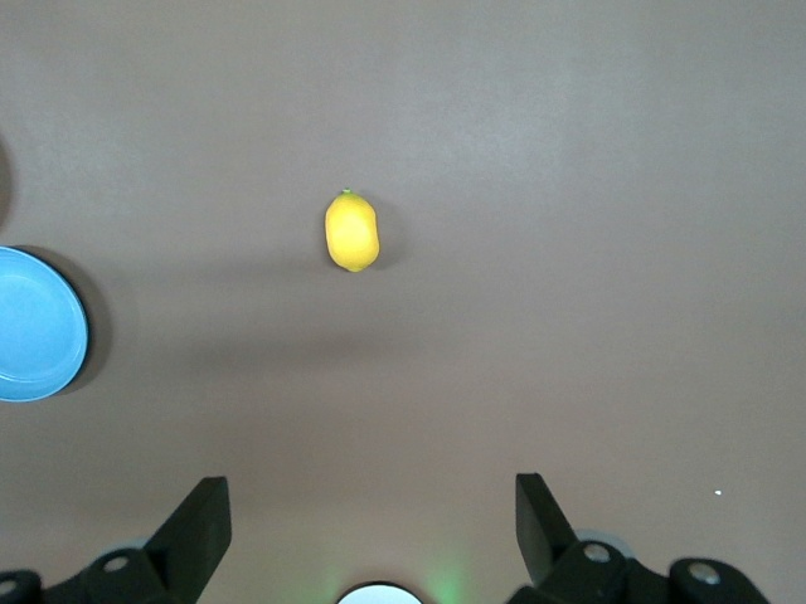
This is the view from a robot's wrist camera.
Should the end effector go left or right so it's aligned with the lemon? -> left
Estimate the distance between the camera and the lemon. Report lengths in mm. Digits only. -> 523
